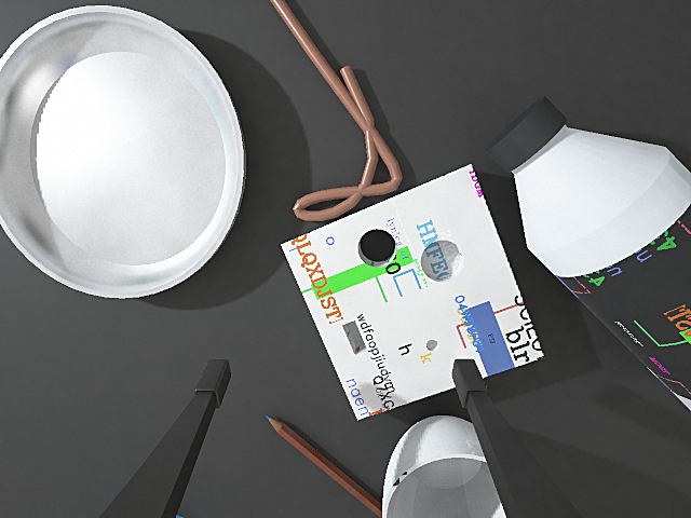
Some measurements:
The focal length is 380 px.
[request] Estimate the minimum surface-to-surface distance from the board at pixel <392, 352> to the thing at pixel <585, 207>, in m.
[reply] ~0.008 meters
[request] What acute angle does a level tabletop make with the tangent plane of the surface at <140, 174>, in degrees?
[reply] ~0°
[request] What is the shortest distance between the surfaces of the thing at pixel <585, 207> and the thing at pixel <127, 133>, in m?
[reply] ~0.113 meters
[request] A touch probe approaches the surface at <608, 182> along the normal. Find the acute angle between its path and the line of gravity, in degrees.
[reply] ~31°
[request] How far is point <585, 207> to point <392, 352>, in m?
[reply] ~0.106 meters
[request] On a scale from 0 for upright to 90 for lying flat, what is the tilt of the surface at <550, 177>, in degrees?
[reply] ~47°
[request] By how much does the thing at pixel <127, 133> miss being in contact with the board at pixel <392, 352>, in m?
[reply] ~0.027 meters
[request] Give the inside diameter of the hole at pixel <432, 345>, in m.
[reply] ~0.006 meters
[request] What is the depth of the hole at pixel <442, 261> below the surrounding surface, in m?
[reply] ~0.009 meters
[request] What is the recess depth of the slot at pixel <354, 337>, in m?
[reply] ~0.010 meters
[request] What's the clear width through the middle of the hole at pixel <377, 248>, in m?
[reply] ~0.019 meters
